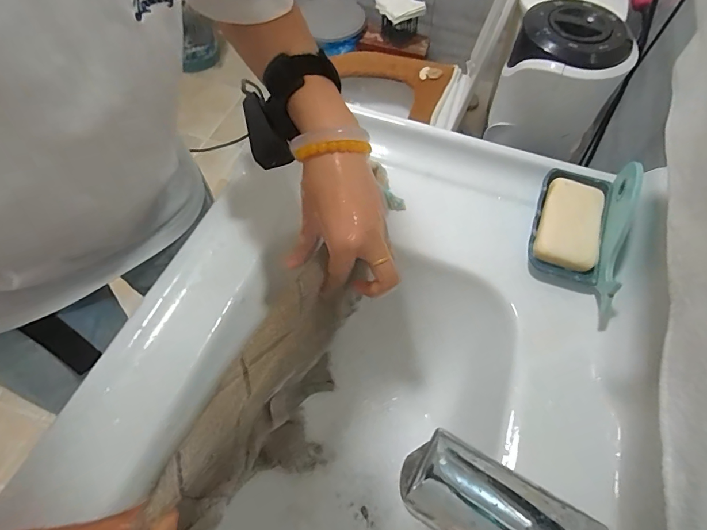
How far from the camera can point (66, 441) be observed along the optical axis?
335 millimetres

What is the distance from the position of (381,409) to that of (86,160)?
36.5 cm

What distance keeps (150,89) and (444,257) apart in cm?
30.9

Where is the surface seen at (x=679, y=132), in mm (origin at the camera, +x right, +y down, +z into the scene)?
(227, -92, 257)

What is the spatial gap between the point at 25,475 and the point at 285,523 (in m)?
0.23

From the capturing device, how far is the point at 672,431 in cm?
18.1

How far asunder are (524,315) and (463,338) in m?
0.07

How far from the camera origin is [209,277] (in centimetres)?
42.4

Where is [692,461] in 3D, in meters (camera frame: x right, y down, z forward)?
(0.153, 0.089, 0.166)

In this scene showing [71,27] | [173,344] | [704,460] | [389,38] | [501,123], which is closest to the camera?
[704,460]

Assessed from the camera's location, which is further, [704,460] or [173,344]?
[173,344]

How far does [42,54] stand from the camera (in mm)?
219

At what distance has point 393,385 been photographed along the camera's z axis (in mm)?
469

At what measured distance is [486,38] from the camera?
1.05m

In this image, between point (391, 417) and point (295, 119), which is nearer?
point (295, 119)

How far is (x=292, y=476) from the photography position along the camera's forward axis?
17.15 inches

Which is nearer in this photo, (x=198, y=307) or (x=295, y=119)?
(x=295, y=119)

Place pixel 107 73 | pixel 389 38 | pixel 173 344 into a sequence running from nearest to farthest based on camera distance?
1. pixel 107 73
2. pixel 173 344
3. pixel 389 38

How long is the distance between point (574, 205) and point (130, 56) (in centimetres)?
40.9

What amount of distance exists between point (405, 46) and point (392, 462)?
1.57 m

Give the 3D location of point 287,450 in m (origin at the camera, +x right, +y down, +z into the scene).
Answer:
(-0.067, 0.197, 0.432)

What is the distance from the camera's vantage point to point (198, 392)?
38.8 cm

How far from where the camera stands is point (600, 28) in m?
0.42
